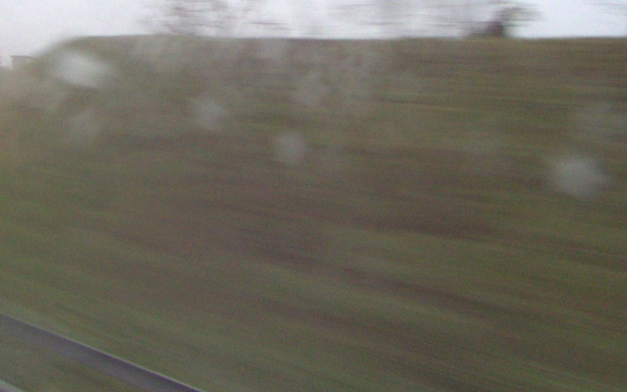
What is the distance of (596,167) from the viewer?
601 centimetres

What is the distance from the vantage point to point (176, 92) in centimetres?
860

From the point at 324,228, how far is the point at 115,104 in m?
4.58

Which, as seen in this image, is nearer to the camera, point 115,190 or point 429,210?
point 429,210

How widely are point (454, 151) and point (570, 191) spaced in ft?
3.79

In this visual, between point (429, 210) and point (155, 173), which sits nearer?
point (429, 210)

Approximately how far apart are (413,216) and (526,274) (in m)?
1.13

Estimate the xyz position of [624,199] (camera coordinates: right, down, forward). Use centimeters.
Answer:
(272, 1, 569)

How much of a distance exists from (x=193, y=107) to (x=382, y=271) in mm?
4059

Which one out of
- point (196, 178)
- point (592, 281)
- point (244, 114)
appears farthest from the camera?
point (244, 114)

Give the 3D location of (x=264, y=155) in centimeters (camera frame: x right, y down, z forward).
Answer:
(-59, -46, 685)

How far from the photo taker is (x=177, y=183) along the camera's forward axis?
22.3 feet

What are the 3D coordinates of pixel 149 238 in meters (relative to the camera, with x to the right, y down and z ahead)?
(-1.78, 0.45, 6.15)

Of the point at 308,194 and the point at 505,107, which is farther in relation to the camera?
the point at 505,107

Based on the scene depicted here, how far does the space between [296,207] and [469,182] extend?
1.72 meters

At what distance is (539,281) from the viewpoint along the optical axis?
502cm

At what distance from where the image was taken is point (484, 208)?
5767 millimetres

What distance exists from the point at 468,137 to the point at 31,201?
5353mm

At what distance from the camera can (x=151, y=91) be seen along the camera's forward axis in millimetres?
8790

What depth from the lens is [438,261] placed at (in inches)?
208

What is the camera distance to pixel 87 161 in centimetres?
757

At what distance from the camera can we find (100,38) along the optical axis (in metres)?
12.2

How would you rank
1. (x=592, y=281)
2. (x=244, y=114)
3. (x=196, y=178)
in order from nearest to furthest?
(x=592, y=281), (x=196, y=178), (x=244, y=114)
